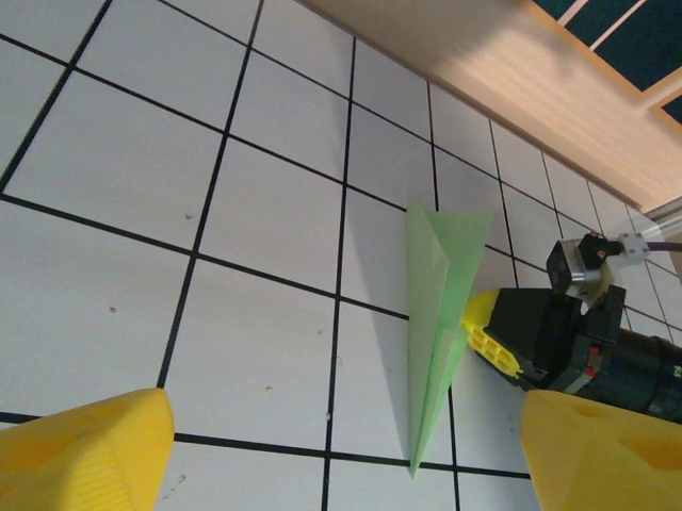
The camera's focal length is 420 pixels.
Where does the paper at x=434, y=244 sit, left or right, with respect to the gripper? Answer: right
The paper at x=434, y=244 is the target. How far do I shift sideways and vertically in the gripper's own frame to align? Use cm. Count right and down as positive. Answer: 6.8, 5.8
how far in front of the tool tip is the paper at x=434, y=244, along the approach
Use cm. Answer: 21.6
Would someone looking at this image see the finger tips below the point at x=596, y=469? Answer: no
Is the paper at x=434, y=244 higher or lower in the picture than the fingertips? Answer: higher
